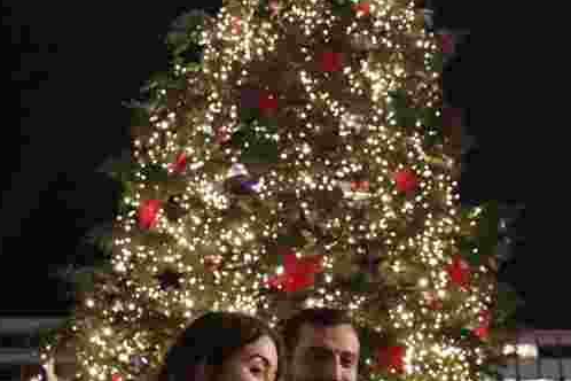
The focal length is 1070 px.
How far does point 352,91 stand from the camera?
505 inches

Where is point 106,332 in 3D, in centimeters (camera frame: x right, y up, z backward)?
(-206, -163, -1231)

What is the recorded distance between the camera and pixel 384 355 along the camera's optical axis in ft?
37.3

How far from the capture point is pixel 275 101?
1290 cm

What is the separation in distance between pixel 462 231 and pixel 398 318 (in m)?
1.53

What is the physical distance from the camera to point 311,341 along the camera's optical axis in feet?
9.31

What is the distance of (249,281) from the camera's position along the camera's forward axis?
1176 centimetres

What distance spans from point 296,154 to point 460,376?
3.15 meters

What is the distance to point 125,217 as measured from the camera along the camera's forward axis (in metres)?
13.1

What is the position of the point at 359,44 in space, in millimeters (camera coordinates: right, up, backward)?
(909, 1791, -13247)

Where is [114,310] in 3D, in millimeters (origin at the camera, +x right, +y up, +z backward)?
(-2009, -1405, -12583)

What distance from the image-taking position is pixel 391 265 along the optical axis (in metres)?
11.9

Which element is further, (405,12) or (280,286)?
(405,12)

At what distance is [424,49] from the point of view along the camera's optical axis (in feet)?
44.8

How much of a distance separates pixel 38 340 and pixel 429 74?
20.9ft

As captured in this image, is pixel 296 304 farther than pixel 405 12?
No

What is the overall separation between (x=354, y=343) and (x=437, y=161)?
10326 mm

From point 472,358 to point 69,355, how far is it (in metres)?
4.70

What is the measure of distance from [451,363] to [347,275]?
1516 mm

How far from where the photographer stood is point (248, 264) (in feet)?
39.1
